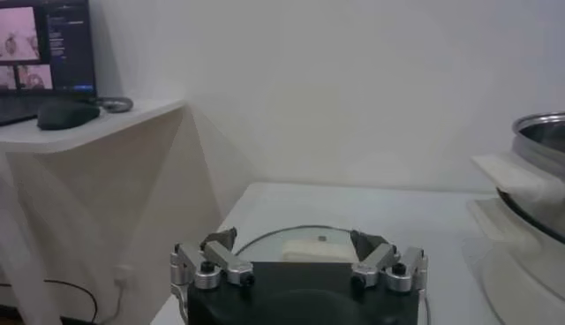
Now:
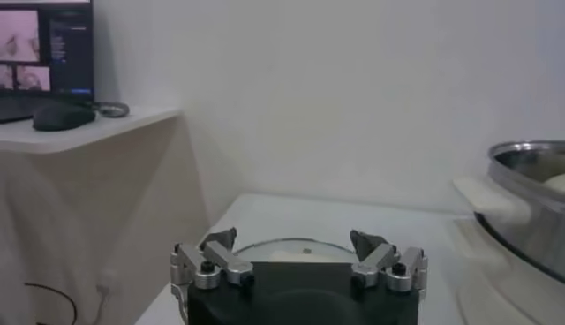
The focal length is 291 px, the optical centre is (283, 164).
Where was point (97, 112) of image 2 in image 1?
[101, 108]
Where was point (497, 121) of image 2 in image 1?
[514, 95]
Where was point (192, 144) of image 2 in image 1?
[199, 135]
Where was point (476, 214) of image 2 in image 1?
[501, 193]
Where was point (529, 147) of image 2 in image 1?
[556, 119]
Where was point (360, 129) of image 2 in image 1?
[370, 111]
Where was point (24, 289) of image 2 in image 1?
[44, 286]
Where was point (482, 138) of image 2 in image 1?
[498, 114]
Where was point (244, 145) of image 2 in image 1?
[252, 134]
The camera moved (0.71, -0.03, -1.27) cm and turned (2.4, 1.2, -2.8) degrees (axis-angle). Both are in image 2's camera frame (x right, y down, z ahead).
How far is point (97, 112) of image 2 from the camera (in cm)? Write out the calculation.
Same point in image 1: (101, 108)
Lens distortion: small
With the camera's turn undone = (101, 108) rotated by (-2.4, -1.2, 2.8) degrees = (97, 111)
Parallax in y = 111 − 112 = -1 px, too small to triangulate
Estimated depth ≈ 60.0 cm
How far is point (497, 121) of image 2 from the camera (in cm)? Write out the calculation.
Same point in image 1: (514, 95)
Lens distortion: small
With the camera's turn undone = (514, 95) rotated by (-2.4, -1.2, 2.8) degrees = (505, 120)
Parallax in x = 505 − 497 = 8 px, too small to triangulate
Estimated depth ≈ 57.2 cm
